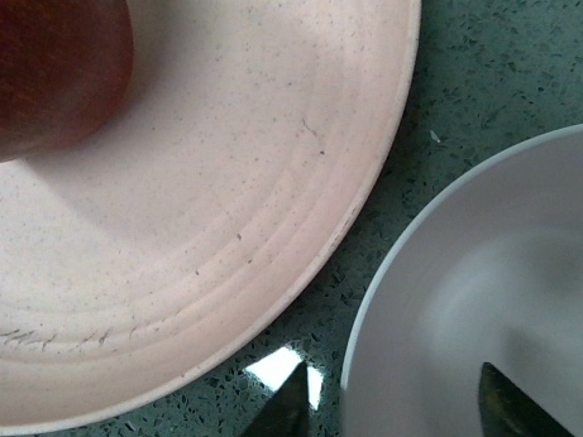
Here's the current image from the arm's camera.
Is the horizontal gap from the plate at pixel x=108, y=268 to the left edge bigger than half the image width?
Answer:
no
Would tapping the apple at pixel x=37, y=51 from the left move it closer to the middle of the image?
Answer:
yes
